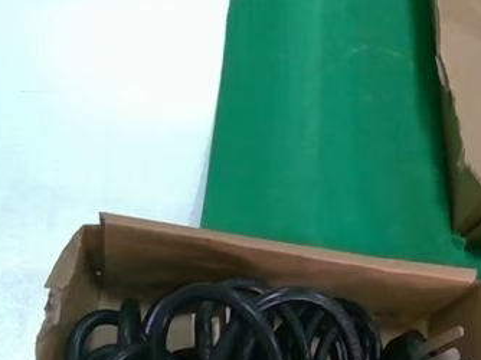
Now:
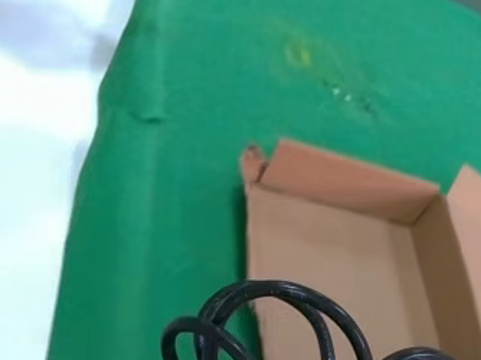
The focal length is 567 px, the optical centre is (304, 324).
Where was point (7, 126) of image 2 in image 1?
out of view
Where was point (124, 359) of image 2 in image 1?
[297, 138]
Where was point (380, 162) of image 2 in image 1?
out of view
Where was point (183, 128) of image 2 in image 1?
out of view
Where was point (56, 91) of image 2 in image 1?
out of view
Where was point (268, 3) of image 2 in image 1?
out of view
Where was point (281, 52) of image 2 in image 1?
out of view
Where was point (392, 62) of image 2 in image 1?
out of view
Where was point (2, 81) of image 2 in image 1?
out of view
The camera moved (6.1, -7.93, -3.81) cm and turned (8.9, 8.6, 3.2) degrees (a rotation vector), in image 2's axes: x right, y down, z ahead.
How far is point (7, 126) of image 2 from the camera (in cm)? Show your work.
Match in image 1: out of view, so can't triangulate
Estimated depth ~ 44.1 cm
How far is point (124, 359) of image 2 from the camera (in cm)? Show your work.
Match in image 1: (297, 138)
Lens distortion: small
With the camera's turn undone = (297, 138) rotated by (-8.9, -8.6, -3.2) degrees = (205, 233)
Disparity in y = 233 - 359 = -126 px
Pixels from centre = 233 - 324 = -91 px
Depth = (focal length * move down - pixels from centre * move ahead) / disparity = (567 * (-7.93) - (-91) * (-3.81)) / (-126) = (-4496.31 - 346.71) / (-126) = -4843.02 / (-126) = 38.4 cm
